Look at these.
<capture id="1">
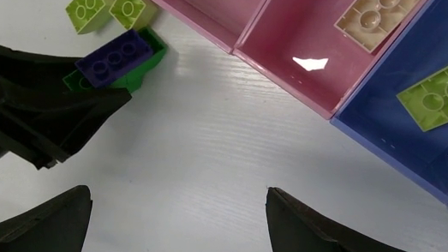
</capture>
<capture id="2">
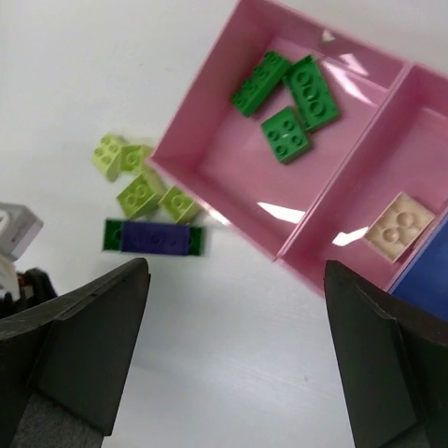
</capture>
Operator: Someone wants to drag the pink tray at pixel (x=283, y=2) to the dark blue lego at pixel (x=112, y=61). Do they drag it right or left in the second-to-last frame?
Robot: left
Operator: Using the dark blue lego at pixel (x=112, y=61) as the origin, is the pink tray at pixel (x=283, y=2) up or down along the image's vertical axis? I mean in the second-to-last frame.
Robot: up
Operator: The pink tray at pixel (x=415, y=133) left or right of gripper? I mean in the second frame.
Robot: right
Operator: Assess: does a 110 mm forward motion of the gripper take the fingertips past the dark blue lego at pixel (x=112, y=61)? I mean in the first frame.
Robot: No.
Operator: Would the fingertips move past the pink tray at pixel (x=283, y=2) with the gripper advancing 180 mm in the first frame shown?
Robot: Yes.
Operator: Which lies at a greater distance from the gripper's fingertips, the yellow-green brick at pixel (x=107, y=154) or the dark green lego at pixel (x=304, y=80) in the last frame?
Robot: yellow-green brick
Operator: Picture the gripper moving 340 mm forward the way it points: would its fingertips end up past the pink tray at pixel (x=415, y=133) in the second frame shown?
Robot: Yes.
